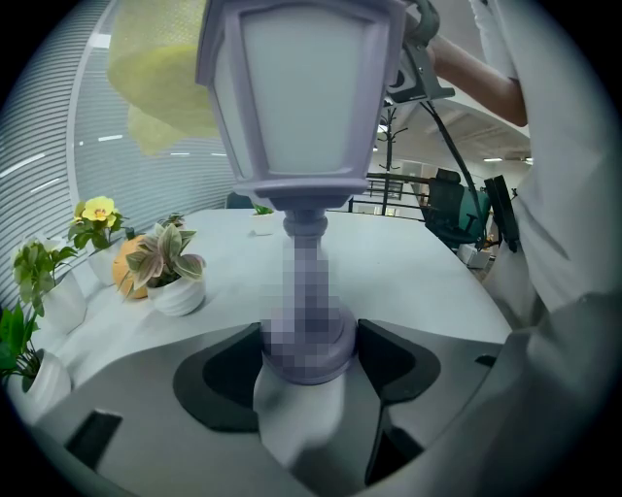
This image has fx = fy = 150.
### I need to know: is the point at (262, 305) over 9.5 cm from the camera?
Yes

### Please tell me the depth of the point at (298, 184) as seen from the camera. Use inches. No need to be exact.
2

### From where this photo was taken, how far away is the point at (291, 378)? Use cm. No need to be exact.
9

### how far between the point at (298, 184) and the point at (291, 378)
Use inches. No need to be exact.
5

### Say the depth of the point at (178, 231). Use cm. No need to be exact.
12

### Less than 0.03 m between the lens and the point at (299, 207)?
No

